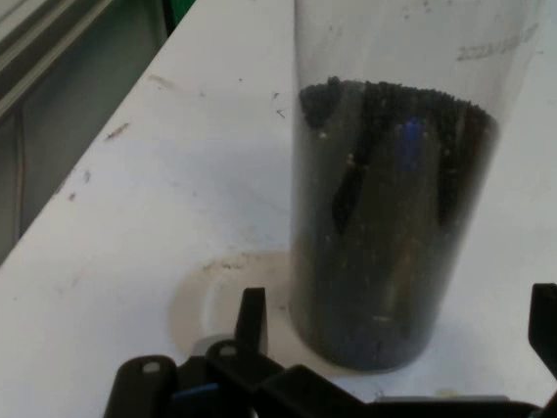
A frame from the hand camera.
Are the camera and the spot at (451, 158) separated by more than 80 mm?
yes
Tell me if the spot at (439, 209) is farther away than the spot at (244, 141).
no
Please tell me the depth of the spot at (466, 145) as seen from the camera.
approx. 160 mm
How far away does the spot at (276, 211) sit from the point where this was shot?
approx. 307 mm
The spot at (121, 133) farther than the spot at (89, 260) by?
approx. 66 mm
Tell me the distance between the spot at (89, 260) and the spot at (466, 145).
approx. 195 mm
